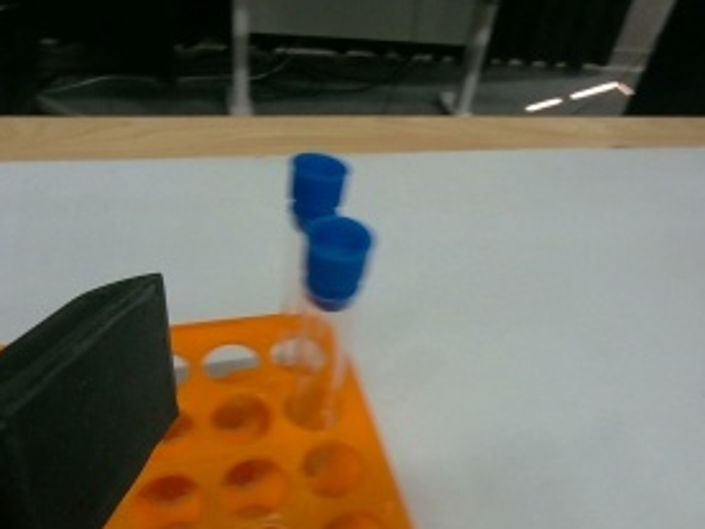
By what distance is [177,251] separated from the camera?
0.297 m

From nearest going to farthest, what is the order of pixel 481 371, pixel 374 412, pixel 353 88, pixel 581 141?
pixel 374 412 → pixel 481 371 → pixel 581 141 → pixel 353 88

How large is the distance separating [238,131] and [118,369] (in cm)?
38.7

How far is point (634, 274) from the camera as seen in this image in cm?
33.3

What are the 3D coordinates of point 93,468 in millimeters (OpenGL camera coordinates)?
(-32, -25, -69)

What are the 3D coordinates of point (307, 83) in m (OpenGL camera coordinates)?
(-0.153, 0.634, -1.970)

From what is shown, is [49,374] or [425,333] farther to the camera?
[425,333]

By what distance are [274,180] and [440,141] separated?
17.8 centimetres

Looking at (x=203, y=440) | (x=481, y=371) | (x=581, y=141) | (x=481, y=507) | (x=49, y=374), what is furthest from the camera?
(x=581, y=141)

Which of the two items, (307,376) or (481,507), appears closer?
(307,376)

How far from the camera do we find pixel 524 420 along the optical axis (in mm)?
240

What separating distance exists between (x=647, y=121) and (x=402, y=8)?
126.9 centimetres

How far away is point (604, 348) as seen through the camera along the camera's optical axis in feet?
0.921

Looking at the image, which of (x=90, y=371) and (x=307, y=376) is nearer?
(x=90, y=371)

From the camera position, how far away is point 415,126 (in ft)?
1.615

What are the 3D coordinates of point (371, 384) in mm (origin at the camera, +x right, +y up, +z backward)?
(9, -53, -245)

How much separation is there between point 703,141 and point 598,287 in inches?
14.22

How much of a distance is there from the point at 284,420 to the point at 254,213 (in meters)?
0.180

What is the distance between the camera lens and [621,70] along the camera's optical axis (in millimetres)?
2595

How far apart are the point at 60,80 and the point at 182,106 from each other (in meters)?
0.378

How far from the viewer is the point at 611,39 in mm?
2427

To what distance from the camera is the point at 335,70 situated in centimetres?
209.2

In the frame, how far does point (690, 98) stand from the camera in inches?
51.65
